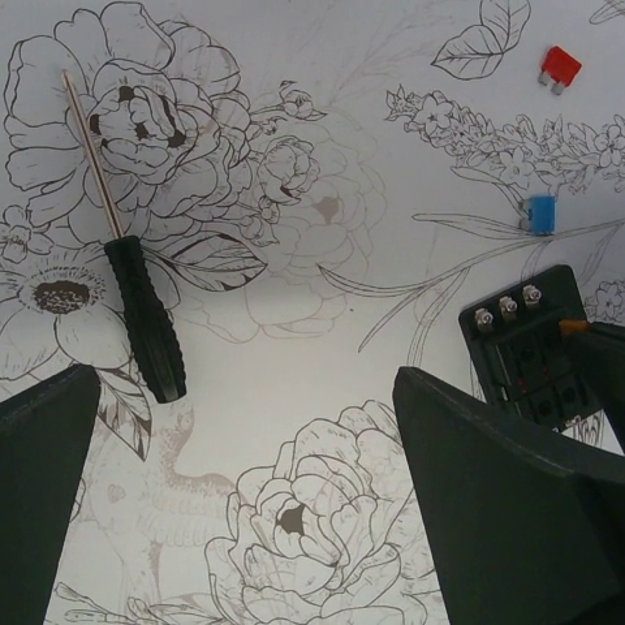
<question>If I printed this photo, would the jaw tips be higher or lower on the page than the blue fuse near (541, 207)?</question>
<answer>lower</answer>
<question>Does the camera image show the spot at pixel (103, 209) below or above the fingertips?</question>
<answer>above</answer>
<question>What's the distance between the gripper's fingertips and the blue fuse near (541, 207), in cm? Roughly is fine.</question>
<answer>21 cm</answer>
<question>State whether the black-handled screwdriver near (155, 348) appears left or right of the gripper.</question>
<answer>left</answer>
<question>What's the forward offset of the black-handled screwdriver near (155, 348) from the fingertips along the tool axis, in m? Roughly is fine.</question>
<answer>0.05 m</answer>
